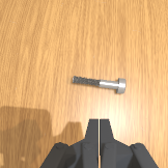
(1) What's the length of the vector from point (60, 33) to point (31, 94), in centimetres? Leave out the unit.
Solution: 9
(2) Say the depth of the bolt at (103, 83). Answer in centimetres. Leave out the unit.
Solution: 23
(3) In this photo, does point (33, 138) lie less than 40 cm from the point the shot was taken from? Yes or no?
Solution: Yes
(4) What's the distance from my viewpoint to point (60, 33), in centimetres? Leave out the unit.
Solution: 26
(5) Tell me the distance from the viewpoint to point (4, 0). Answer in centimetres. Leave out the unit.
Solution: 27
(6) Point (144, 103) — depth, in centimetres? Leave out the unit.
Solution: 24
